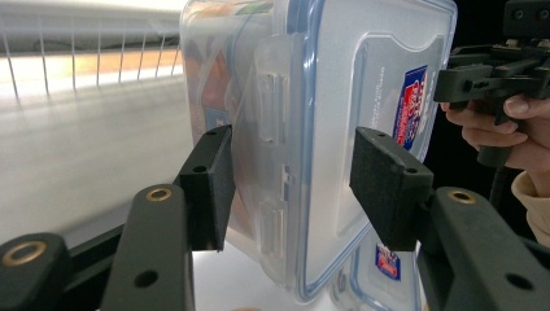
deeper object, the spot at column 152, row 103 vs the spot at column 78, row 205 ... The spot at column 152, row 103
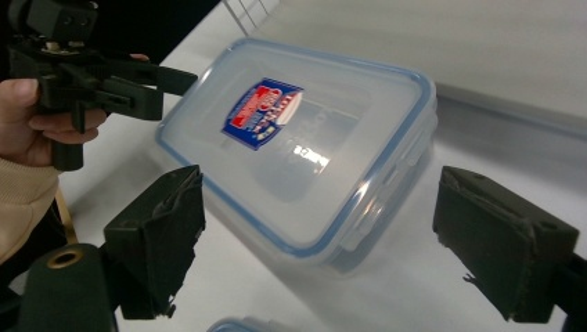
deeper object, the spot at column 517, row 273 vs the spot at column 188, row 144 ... The spot at column 188, row 144
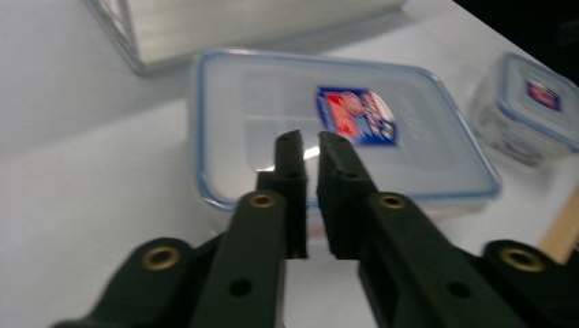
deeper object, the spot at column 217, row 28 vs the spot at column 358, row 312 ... The spot at column 217, row 28
